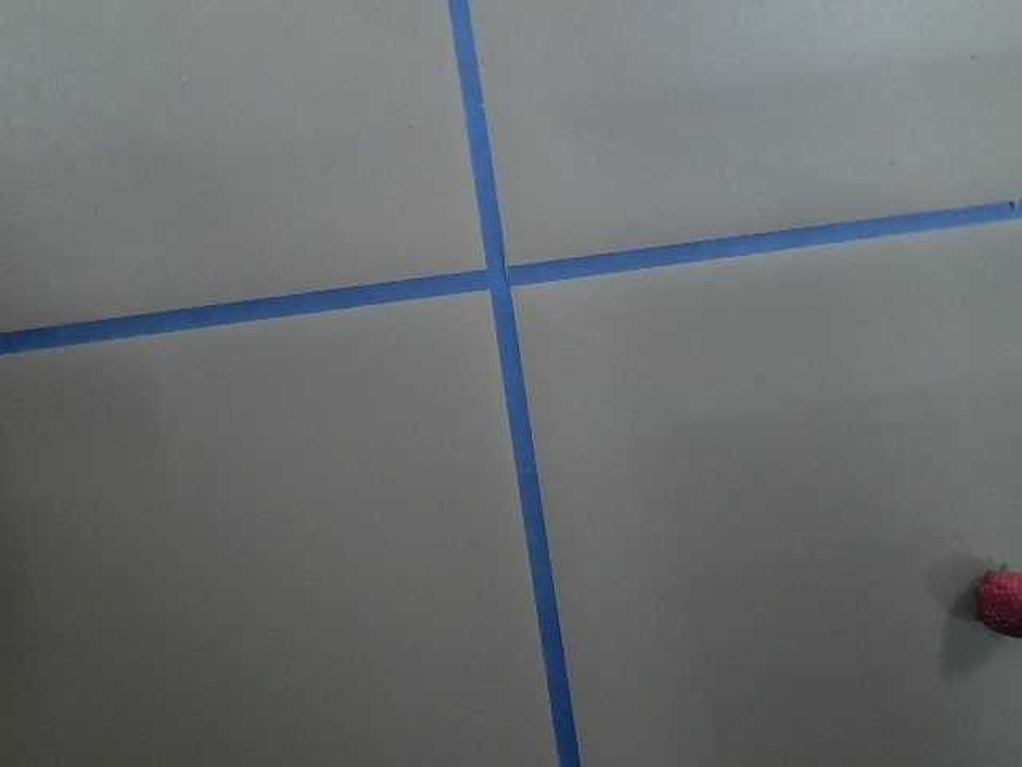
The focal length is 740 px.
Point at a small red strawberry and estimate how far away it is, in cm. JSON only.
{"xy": [998, 592], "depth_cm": 34.5}
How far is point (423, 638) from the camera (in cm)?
34.3
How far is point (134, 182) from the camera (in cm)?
34.5
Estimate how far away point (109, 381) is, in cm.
34.0
